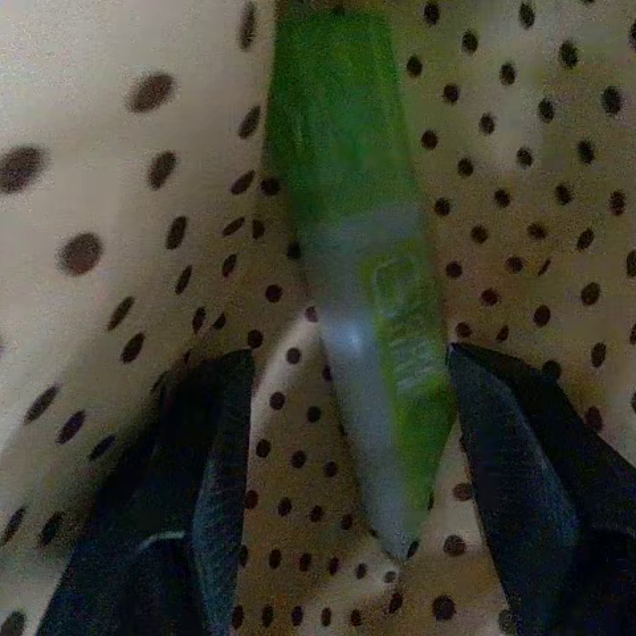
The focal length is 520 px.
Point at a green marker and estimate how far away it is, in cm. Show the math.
Position in the image: (363, 265)
Opposite edges: (313, 293), (434, 270)
Span in pixels = sqrt((434 - 313)^2 + (293 - 270)^2) = 123 px
Actual span ≈ 2.4 cm
Distance = focal length * actual span / span in pixels = 520 * 2.4 / 123 = 10.1 cm
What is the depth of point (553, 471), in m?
0.07
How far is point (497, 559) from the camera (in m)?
0.08
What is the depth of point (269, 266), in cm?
10.7
